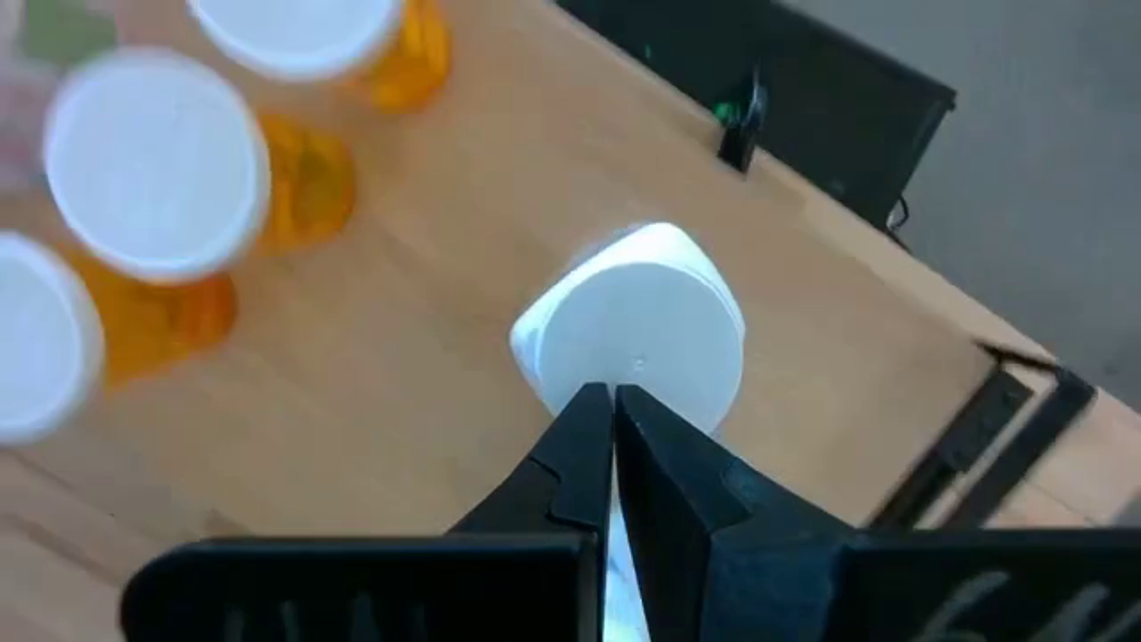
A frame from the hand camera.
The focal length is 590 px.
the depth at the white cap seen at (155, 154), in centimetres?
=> Somewhere near 12.1 cm.
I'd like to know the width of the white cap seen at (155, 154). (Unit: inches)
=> Maybe 1.8 in.
